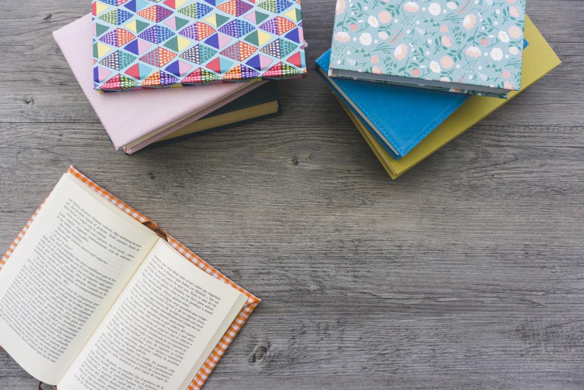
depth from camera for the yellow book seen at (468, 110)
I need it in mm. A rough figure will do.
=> 558
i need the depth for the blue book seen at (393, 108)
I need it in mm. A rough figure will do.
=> 530
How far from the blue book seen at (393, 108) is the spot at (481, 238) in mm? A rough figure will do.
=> 196
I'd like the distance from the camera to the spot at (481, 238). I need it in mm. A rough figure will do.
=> 596
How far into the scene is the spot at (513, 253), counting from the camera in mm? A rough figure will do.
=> 597
